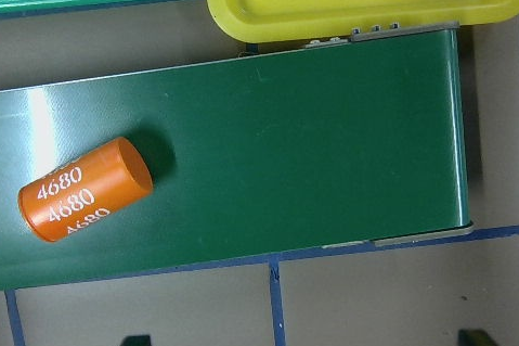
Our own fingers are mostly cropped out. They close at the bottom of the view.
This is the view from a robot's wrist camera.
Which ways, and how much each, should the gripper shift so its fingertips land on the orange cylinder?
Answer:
Left: 4.8 inches; up: 1.0 inches; forward: 7.7 inches
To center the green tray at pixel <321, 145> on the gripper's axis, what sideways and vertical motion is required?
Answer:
Right: 1.2 inches; up: 1.8 inches
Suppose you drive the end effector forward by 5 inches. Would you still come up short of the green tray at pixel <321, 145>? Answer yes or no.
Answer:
Yes
